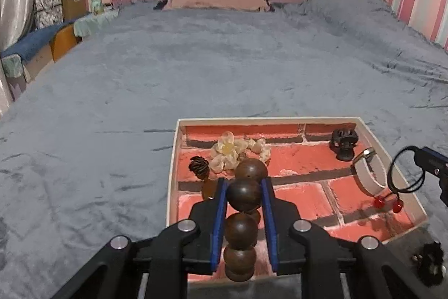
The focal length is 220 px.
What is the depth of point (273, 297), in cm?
17.7
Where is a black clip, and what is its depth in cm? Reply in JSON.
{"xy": [344, 142], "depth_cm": 34.0}
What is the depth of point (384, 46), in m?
0.767
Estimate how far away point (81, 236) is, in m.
0.194
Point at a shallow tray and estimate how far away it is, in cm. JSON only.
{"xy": [174, 162], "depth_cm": 27.7}
